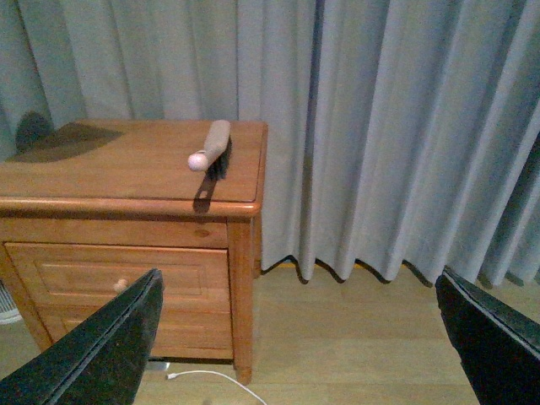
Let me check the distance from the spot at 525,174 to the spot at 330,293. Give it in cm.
The distance is about 62.2 centimetres.
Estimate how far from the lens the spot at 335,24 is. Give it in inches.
26.4 inches or so.
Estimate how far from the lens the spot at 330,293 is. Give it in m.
Estimated at 1.027 metres.
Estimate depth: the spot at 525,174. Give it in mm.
Looks like 883 millimetres.
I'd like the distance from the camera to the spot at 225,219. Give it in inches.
Roughly 20.1 inches.
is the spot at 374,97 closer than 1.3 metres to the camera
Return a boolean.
true
